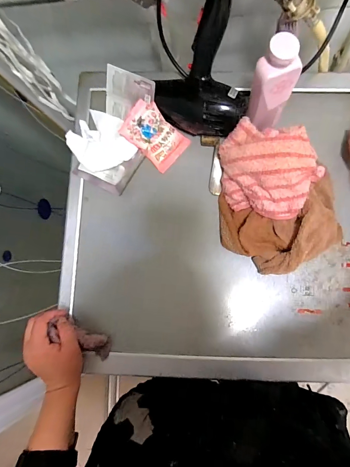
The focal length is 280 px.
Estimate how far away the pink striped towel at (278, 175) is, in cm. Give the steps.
Opposite edges: (222, 169), (325, 170)
Actual size ≈ 16.8 cm
Apparent size = √((325 − 222)² + (170 − 169)²) = 103 px
Distance from the camera = focal length × actual size / apparent size = 280 × 16.8 / 103 = 45.7 cm
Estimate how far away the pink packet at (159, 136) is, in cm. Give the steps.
Opposite edges: (129, 111), (178, 157)
Actual size ≈ 11.9 cm
Apparent size = √((178 − 129)² + (157 − 111)²) = 67 px
Distance from the camera = focal length × actual size / apparent size = 280 × 11.9 / 67 = 49.7 cm
